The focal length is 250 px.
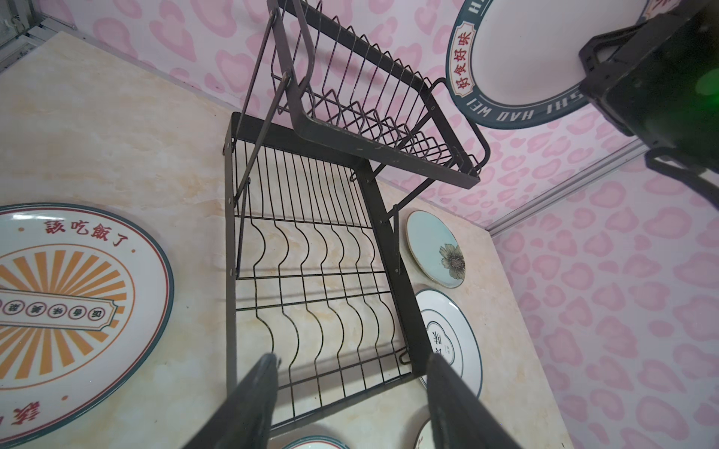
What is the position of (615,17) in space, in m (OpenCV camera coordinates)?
(0.238, -0.174, 0.226)

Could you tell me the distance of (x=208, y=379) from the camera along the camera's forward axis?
279 mm

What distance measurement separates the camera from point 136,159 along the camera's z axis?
1.155ft

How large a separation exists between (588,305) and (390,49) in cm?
77.8

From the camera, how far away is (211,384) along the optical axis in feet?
0.916

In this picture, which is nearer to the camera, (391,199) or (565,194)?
(391,199)

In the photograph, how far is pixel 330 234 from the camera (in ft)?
1.550

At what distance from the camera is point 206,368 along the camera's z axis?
0.283 metres

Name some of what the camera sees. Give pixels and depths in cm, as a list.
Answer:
- sunburst plate [70,296]: 24.9 cm

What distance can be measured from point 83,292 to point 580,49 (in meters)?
0.536

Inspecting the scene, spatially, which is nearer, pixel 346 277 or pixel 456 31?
pixel 456 31

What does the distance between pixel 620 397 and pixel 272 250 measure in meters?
0.839

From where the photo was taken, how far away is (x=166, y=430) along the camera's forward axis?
0.801 feet

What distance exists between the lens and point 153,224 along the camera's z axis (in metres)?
0.324

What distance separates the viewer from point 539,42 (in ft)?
0.881

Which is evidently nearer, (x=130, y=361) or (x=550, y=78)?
(x=130, y=361)

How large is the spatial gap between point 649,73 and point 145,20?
24.53 inches

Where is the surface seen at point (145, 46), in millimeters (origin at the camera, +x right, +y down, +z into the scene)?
(-360, -290, 438)
